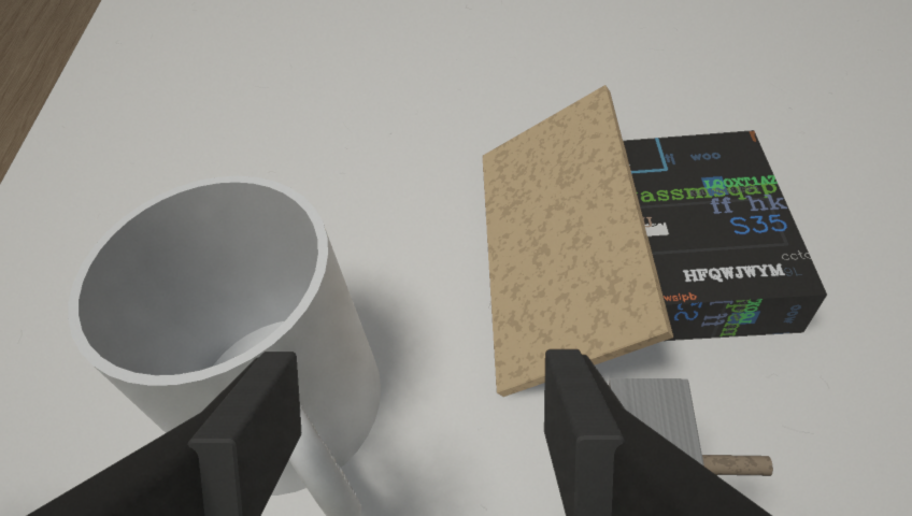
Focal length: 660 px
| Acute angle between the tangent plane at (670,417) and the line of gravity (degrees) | 90° |
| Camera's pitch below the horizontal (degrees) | 52° |
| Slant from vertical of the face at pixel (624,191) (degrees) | 58° |
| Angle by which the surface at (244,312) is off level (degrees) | 90° |
